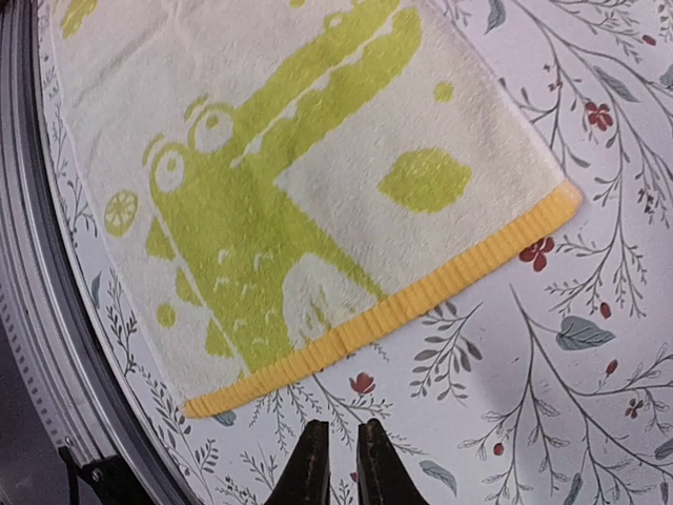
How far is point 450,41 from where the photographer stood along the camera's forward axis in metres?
0.150

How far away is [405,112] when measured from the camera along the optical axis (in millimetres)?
158

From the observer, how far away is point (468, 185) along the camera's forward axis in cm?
15.2

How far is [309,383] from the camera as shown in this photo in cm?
17.4

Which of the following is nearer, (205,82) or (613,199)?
(613,199)

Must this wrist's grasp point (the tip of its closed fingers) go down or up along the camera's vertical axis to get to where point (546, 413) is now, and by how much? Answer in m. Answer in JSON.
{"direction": "down", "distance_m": 0.029}

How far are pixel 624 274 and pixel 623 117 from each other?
78 mm

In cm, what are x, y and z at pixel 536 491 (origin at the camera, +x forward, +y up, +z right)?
(14.6, -13.3, 11.0)

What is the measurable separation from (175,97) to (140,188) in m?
0.060

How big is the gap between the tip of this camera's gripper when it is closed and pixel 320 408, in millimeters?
86

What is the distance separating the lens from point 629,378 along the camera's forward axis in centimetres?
13.4

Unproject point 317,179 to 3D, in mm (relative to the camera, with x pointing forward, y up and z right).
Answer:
(168, 34, -10)

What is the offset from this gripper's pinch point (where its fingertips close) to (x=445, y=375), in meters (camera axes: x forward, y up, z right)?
(0.064, -0.007, 0.049)

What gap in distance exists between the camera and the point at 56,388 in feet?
0.758

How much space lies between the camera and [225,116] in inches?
7.09

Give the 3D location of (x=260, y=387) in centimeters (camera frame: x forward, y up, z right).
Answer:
(18.0, -7.4, -4.2)

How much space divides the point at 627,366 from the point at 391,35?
20.6cm

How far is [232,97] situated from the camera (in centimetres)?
17.9

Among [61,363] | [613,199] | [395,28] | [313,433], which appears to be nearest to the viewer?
[313,433]

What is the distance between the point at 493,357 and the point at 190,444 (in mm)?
189

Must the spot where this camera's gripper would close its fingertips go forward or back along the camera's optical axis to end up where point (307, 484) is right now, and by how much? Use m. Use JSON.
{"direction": "back", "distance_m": 0.031}

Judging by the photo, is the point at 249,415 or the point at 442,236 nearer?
the point at 442,236

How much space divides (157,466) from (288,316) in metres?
0.187

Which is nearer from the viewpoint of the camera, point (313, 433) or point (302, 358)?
point (313, 433)

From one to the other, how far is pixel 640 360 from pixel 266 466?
0.216 m

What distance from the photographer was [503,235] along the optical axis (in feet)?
0.488

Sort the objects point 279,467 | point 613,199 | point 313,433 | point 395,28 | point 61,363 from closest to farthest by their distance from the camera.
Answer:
point 313,433 → point 613,199 → point 395,28 → point 279,467 → point 61,363
